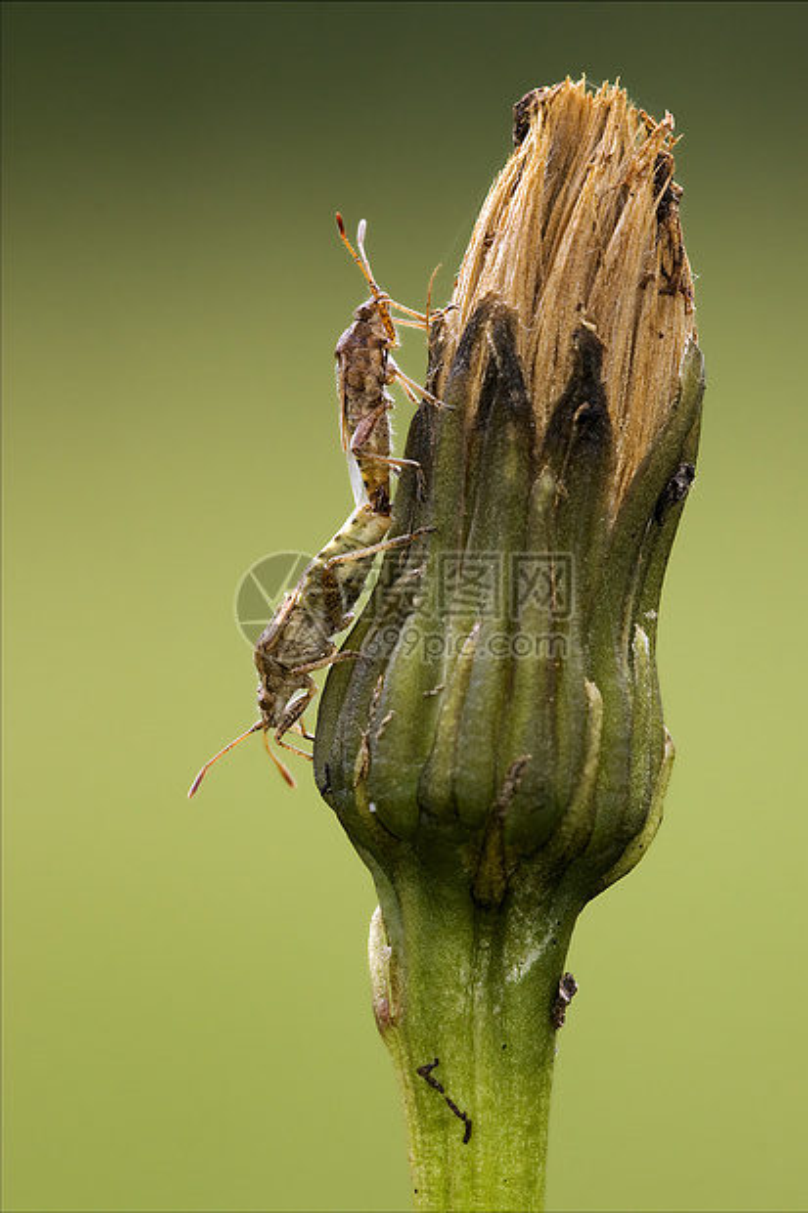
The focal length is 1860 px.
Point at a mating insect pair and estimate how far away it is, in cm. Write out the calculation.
Pixel: (353, 540)
Edge pixels: (282, 775), (364, 224)
Apparent size = sqrt((364 - 282)^2 + (775 - 224)^2) = 557 px
Real size ≈ 1.8 cm
Depth = focal length * real size / apparent size = 1860 * 1.8 / 557 = 6.0 cm
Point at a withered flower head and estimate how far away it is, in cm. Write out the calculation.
Pixel: (519, 628)
Edge pixels: (441, 1208), (605, 89)
Apparent size = sqrt((605 - 441)^2 + (1208 - 89)^2) = 1131 px
Real size ≈ 3.1 cm
Depth = focal length * real size / apparent size = 1860 * 3.1 / 1131 = 5.1 cm
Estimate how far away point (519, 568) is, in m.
0.051
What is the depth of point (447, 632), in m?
0.051
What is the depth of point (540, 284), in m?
0.052
